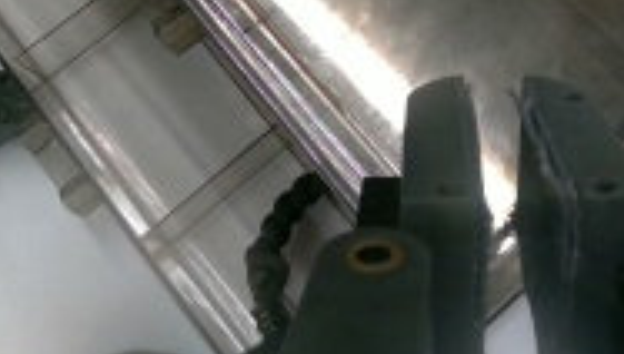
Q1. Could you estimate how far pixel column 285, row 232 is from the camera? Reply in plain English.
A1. Roughly 21.8 centimeters from the viewpoint.

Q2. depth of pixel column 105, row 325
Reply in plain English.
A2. It's about 22.8 centimeters away.

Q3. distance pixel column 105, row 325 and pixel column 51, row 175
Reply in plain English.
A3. My estimate is 4.6 centimeters.

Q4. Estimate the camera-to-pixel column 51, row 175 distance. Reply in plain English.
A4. I'd estimate 22.6 centimeters.

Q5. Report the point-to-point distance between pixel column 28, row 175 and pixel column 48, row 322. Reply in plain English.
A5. Just about 4.6 centimeters.

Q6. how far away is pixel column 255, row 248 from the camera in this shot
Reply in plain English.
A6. I'd estimate 21.2 centimeters.

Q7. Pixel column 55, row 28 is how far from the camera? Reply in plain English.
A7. It's 25.7 centimeters away.

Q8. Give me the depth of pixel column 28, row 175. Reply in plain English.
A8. It's roughly 24.5 centimeters from the lens.

